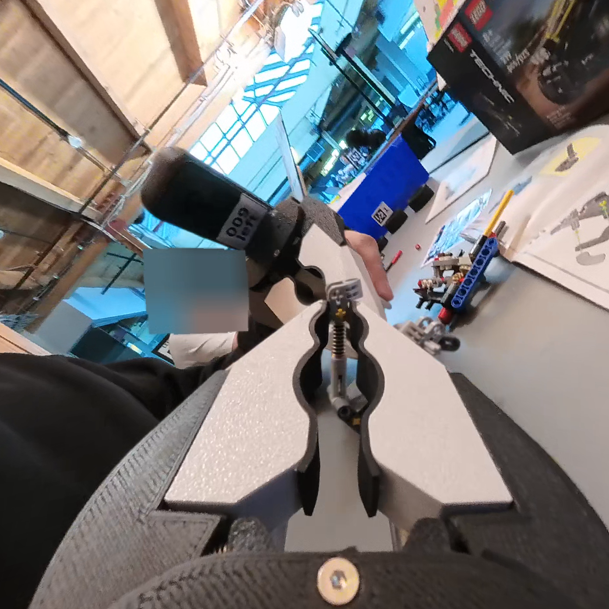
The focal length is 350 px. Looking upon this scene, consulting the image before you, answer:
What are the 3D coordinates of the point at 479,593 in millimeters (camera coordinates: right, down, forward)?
(24, 40, 43)

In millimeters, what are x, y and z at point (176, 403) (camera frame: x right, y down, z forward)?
(-154, 126, 443)

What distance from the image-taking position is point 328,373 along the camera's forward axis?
38.7 cm

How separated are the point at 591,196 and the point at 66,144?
4.960m

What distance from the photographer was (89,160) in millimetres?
4521

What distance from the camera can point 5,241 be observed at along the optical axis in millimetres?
4187

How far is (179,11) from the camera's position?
163.00 inches

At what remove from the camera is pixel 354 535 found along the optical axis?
18.0 cm

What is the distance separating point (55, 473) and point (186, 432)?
0.286 m

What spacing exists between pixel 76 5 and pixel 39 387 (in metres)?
4.141

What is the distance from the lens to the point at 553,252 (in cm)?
19.6

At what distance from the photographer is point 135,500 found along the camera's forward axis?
0.064 m

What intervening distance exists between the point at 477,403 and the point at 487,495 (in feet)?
0.079

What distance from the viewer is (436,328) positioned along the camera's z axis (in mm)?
156

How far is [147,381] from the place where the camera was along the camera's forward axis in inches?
17.39

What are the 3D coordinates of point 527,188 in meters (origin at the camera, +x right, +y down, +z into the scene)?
(0.175, -0.088, 0.266)
